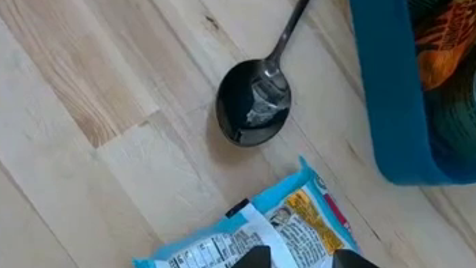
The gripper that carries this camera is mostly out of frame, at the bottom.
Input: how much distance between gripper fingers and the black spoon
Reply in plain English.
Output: roughly 0.16 m
